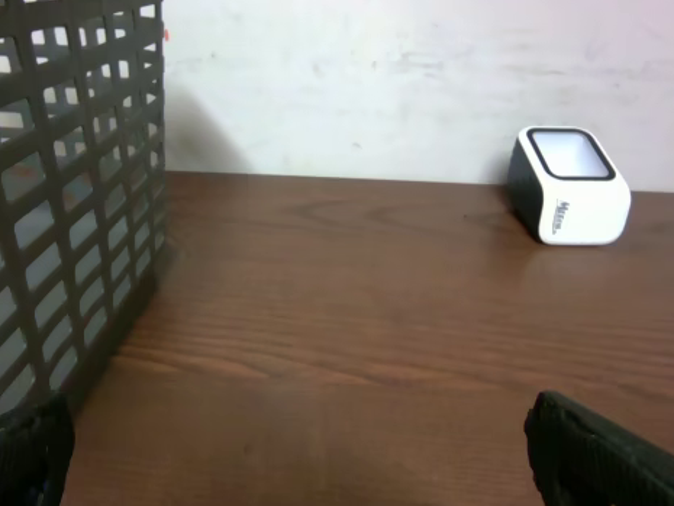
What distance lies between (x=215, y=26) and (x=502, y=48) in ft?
1.043

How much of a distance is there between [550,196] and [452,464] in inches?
11.84

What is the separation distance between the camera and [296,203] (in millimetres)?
550

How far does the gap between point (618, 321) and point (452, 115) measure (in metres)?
0.291

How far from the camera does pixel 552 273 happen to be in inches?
18.03

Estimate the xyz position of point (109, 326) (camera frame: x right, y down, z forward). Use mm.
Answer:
(-150, 49, 298)

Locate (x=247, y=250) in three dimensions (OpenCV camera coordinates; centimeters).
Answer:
(-8.9, -0.3, 45.7)

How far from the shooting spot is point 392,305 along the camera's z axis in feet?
1.313

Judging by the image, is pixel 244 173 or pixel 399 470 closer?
pixel 399 470

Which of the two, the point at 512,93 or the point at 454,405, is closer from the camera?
the point at 454,405

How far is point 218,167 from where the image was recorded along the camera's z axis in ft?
2.000

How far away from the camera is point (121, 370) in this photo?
1.033ft

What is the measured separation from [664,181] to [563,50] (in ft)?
0.760

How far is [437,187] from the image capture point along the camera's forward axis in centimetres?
61.3

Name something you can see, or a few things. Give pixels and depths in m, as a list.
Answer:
- scanner (571, 186): 0.475 m

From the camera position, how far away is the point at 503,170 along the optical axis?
0.615 meters

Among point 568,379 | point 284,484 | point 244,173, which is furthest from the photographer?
point 244,173

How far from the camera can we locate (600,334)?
386 millimetres
